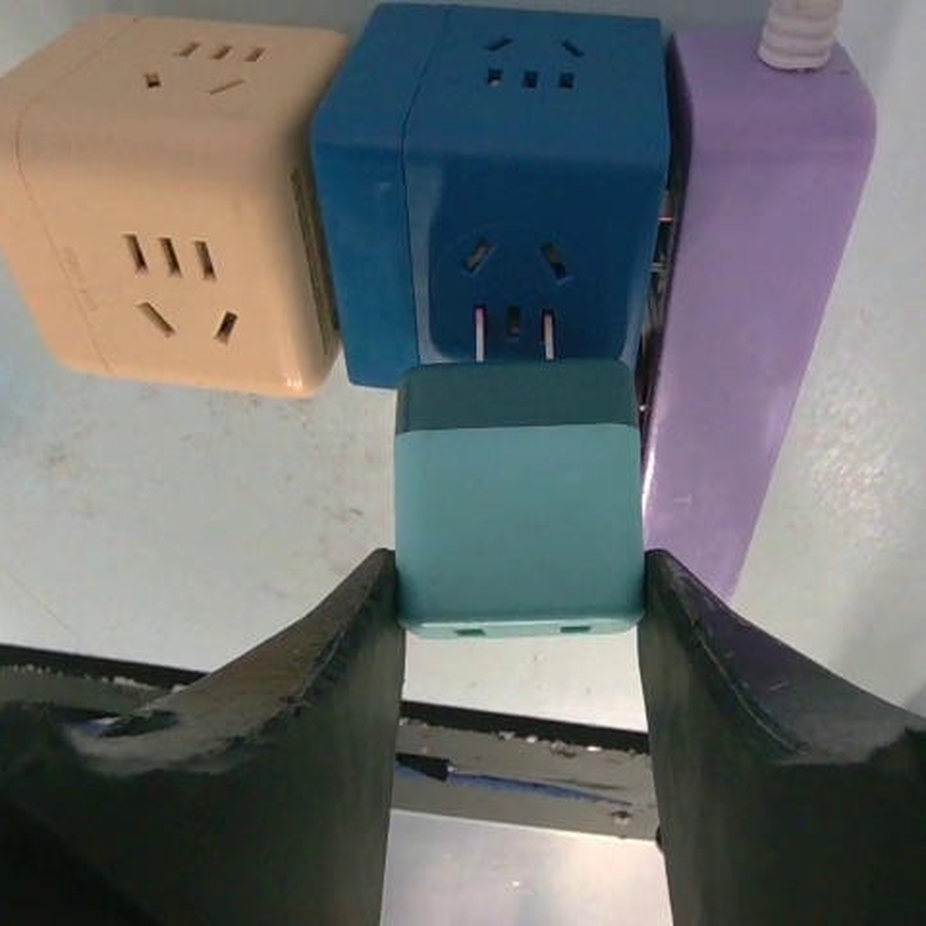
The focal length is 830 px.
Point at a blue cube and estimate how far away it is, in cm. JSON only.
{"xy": [516, 433], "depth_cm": 13.6}
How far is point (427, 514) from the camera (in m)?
0.133
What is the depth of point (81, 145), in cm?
13.8
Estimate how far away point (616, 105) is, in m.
0.142
